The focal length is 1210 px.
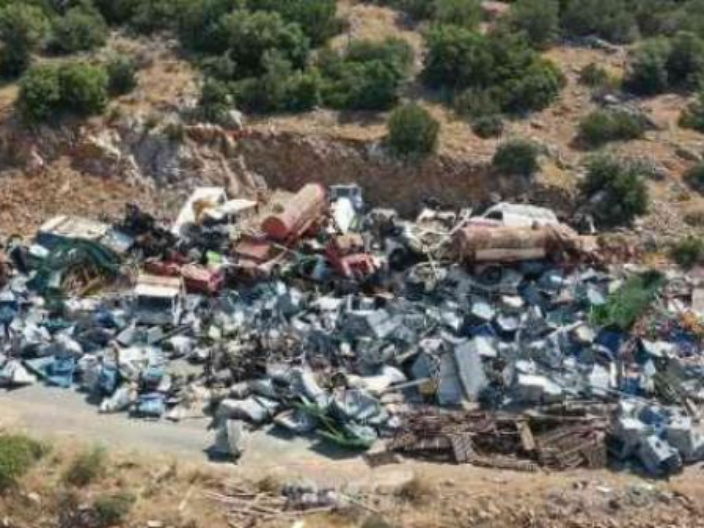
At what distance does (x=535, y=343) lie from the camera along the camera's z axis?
31.6m

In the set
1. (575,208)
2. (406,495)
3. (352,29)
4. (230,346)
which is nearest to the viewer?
(406,495)

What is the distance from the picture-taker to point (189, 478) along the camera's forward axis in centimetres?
2666

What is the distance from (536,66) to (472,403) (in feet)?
57.0

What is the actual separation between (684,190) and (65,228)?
19575 millimetres

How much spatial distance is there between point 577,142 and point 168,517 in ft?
70.8

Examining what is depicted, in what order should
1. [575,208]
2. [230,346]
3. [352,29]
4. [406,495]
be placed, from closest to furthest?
[406,495] → [230,346] → [575,208] → [352,29]

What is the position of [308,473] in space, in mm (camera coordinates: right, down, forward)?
(-975, 4730, 27342)

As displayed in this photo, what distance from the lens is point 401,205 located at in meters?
39.4

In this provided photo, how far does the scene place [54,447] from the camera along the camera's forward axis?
2746cm

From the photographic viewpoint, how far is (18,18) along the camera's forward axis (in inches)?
1691

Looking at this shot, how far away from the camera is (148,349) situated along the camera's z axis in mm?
31541

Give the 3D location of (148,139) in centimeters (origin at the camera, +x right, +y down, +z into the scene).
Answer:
(-683, -420, 4050)

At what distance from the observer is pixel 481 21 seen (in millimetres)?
49196

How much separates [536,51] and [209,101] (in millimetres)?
13214

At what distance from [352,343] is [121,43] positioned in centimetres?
1938

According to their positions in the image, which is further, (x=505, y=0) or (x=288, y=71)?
(x=505, y=0)

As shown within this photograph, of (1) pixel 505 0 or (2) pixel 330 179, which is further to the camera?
(1) pixel 505 0

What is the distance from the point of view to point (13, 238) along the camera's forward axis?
37.1 meters

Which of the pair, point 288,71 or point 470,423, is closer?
point 470,423

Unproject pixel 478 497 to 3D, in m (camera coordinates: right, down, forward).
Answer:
(2.75, 5.08, 26.53)

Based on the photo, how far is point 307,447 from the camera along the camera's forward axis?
28.5 meters

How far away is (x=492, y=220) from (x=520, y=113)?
787 centimetres
